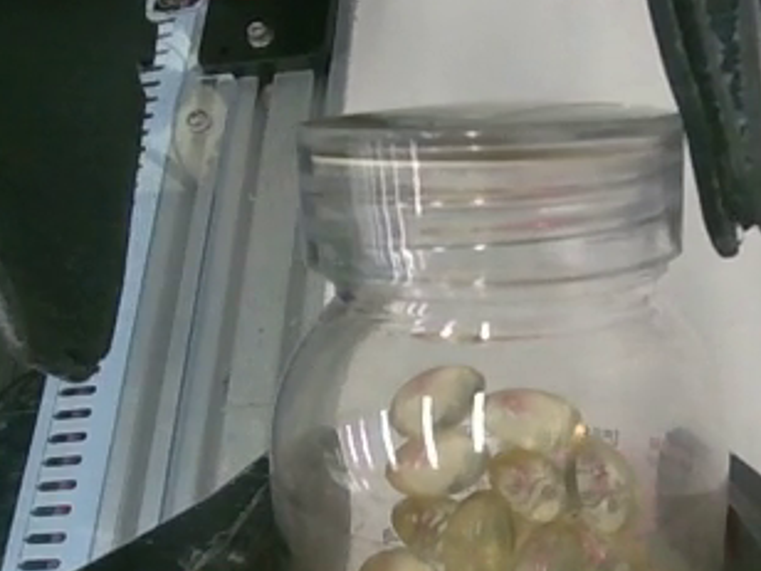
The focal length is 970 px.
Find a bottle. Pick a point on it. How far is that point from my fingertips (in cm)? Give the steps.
Where the fingertips would meet: pixel (506, 447), depth ≈ 14.9 cm
Bottle: pixel (500, 352), depth ≈ 8.8 cm
Ahead = object depth − fingertip depth = 8.8 − 14.9 = -6.1 cm
Right of the fingertips ≈ 0.0 cm
Down from the fingertips ≈ -1.6 cm
Straight-line distance = √(ahead² + right² + down²) = √((-6.1)² + 0.0² + (-1.6)²) = 6.3 cm
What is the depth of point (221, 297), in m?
0.431
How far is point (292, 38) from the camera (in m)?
0.491
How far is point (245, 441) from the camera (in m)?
0.396
